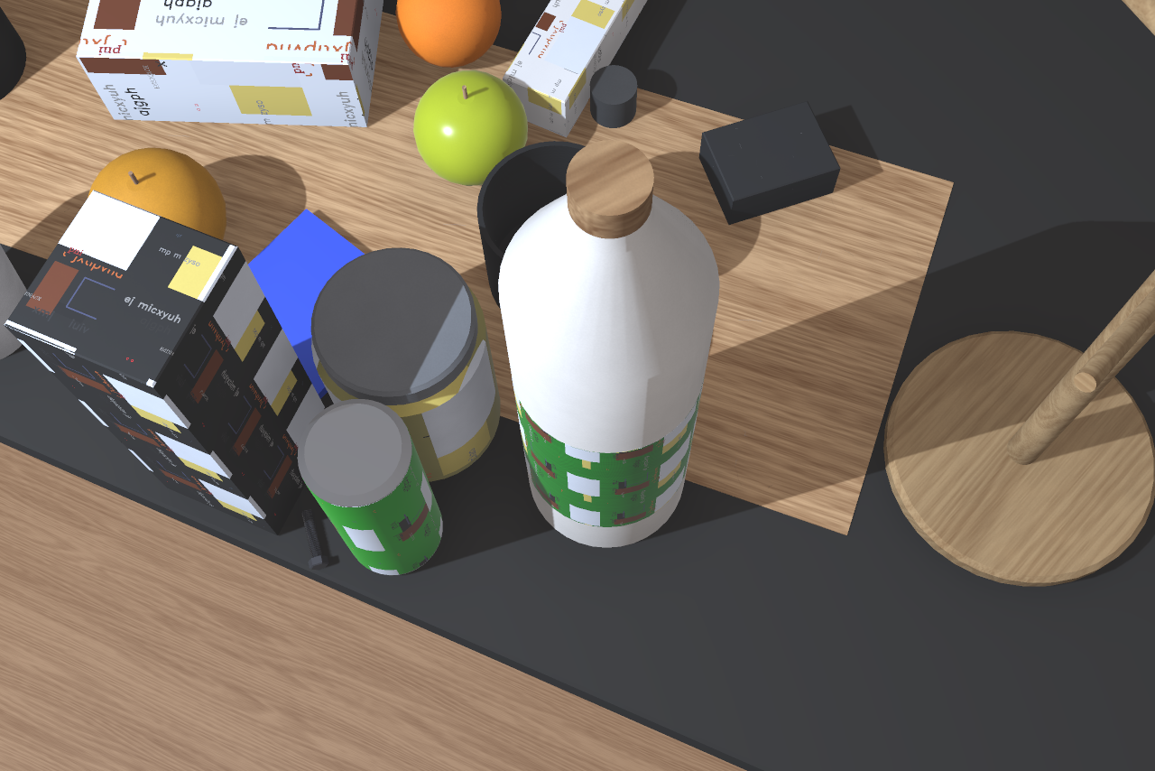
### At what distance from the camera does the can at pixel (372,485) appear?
583mm

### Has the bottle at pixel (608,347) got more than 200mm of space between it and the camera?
yes

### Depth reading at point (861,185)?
793mm

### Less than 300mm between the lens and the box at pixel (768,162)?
no

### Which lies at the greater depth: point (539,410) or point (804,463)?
point (804,463)

